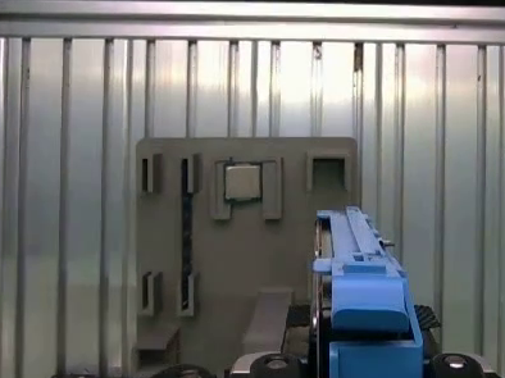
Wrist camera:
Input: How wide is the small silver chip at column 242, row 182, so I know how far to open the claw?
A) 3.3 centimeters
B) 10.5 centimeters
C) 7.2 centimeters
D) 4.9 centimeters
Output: A
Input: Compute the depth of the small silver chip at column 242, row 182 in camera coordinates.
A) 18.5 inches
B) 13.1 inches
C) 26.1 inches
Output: A
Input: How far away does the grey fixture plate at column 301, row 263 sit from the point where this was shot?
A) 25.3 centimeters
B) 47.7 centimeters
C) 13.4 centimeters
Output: B
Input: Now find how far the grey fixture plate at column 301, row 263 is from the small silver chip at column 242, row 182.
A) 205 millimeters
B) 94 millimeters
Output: B
